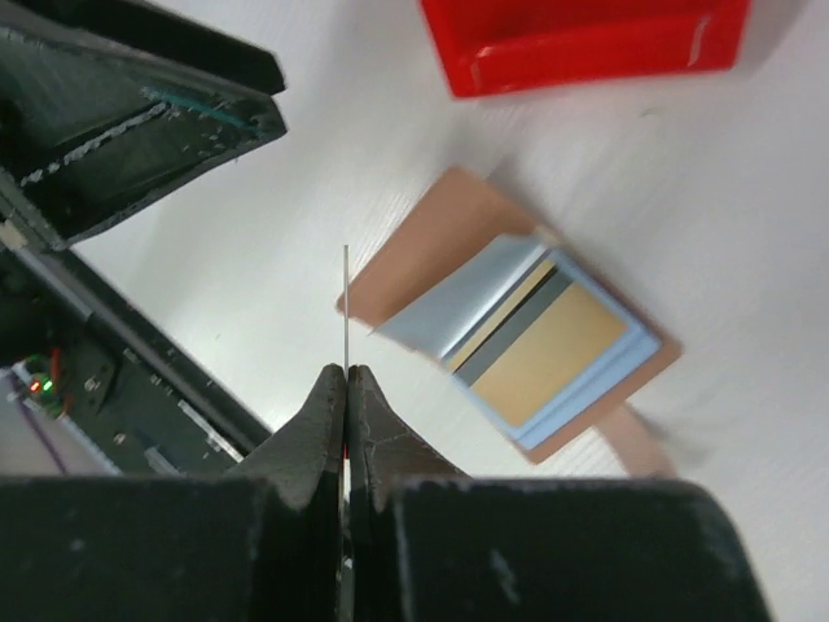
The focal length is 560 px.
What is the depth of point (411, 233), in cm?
29.1
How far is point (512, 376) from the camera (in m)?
0.32
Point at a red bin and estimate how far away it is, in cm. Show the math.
Position in the image: (517, 44)
Endpoints: (438, 48), (737, 48)
Size in pixels = 737 - 438 = 299 px
Actual size ≈ 11.9 cm
Depth = focal length · actual size / size in pixels = 560 · 11.9 / 299 = 22.3 cm
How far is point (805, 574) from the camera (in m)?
0.28
